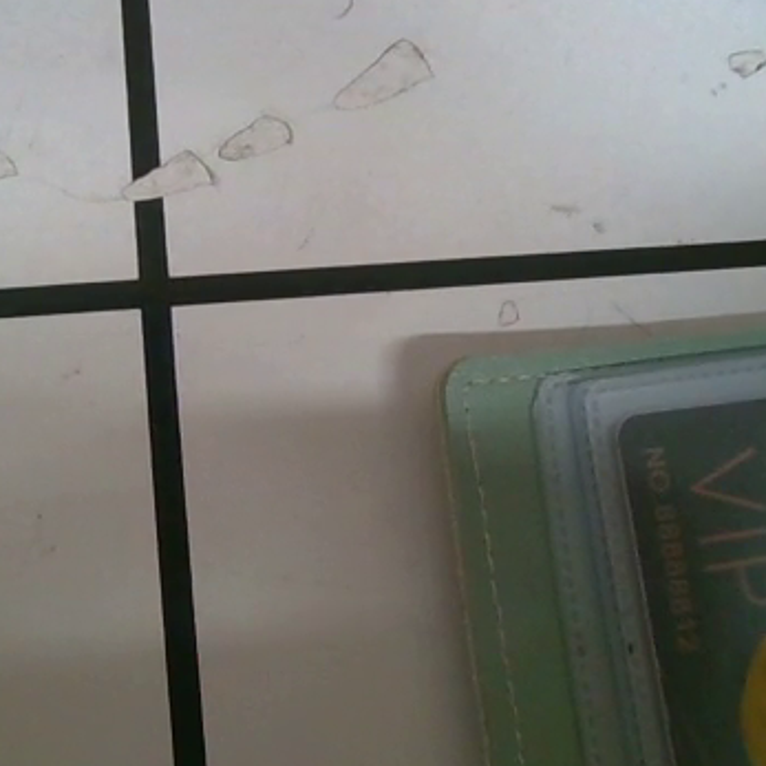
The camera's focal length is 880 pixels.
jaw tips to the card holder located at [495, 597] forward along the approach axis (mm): 18
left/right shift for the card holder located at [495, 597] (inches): right 0.9
